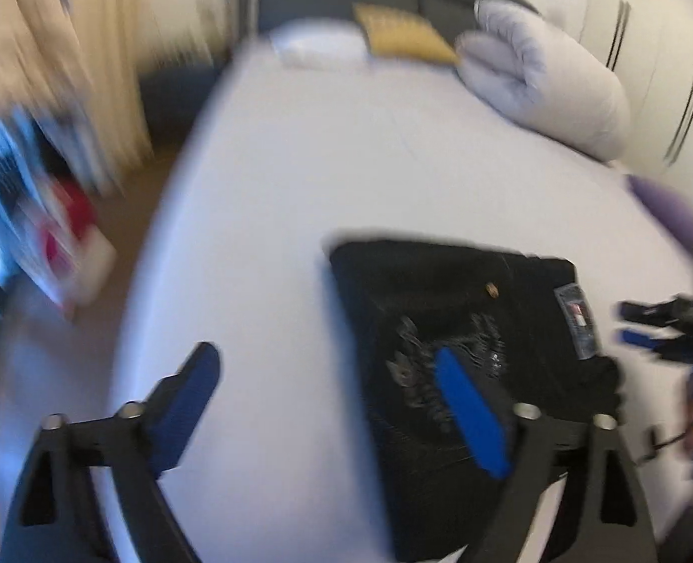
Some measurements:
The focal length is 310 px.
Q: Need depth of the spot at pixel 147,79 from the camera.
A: Roughly 50.8 inches.
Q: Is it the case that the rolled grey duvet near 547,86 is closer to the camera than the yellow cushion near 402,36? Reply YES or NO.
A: YES.
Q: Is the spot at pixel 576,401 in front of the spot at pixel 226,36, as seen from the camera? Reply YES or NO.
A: YES.
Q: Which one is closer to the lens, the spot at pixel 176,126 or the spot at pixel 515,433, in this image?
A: The spot at pixel 515,433.
